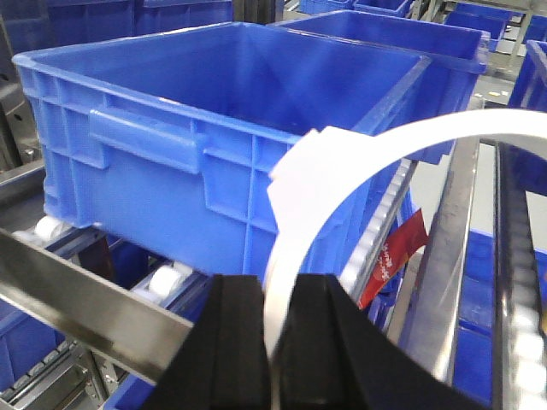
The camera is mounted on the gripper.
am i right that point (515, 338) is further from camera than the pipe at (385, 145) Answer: yes
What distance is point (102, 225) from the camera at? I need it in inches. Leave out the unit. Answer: 17.2
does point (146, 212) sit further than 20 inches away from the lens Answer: no
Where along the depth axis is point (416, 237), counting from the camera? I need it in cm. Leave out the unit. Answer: 99.4
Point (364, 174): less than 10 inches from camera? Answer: yes
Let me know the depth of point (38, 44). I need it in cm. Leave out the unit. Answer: 48.2
